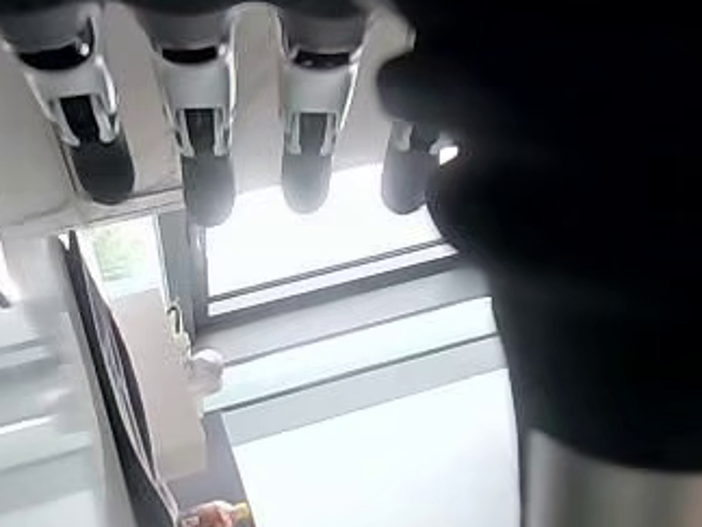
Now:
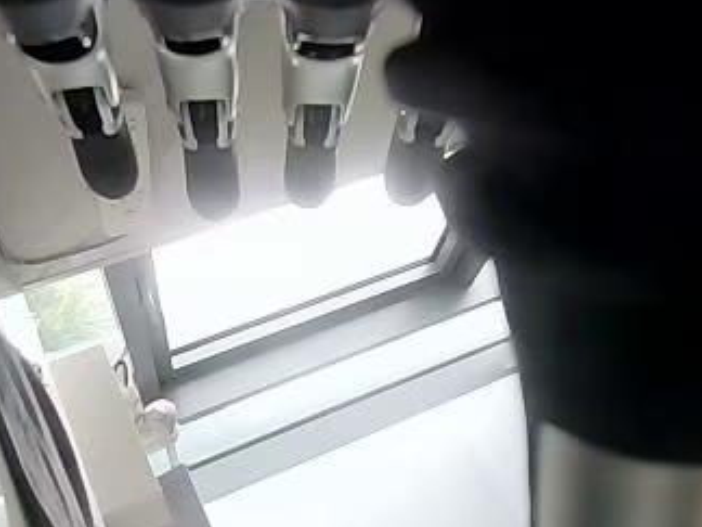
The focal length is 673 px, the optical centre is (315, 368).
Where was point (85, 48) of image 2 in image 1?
on the gripper
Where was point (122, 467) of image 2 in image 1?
[171, 410]
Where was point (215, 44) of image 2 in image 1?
on the gripper
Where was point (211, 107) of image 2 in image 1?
on the gripper
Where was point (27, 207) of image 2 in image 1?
hidden
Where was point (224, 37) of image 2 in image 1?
on the gripper
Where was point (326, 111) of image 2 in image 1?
on the gripper
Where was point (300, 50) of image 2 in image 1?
on the gripper
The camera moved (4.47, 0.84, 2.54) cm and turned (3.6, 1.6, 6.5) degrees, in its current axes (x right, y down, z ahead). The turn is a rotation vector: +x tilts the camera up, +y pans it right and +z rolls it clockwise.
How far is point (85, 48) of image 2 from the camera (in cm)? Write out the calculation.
Match in image 1: it moves with the camera, so can't triangulate
Estimated depth ≈ 12.0 cm
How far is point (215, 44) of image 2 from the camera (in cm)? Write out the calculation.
Match in image 1: it moves with the camera, so can't triangulate
Estimated depth ≈ 12.4 cm
